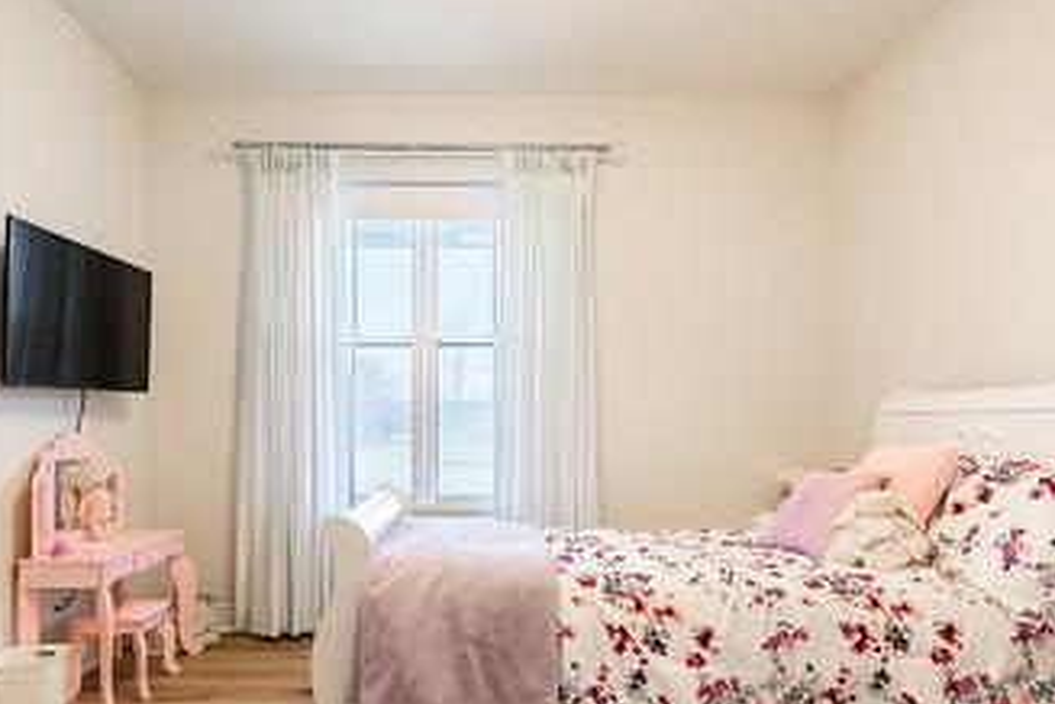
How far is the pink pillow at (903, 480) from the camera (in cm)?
250.4
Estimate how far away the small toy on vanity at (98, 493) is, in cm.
308.2
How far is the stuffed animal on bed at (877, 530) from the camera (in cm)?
240.2
